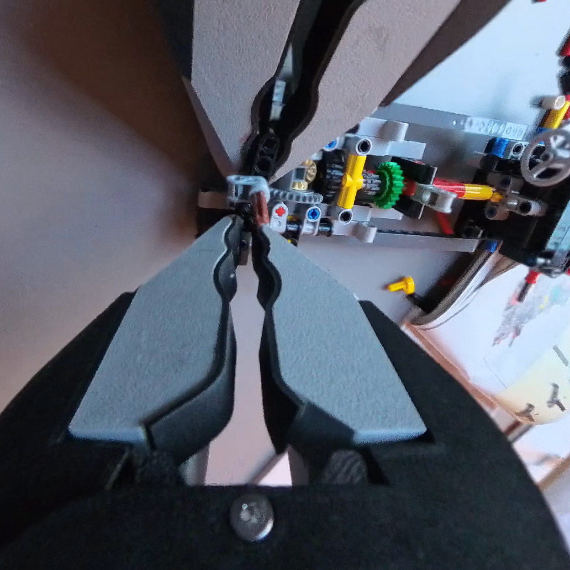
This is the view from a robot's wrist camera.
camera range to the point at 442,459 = 6.5 centimetres
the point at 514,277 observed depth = 27.0 centimetres
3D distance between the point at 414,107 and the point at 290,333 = 15.2 centimetres
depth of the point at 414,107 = 18.3 centimetres
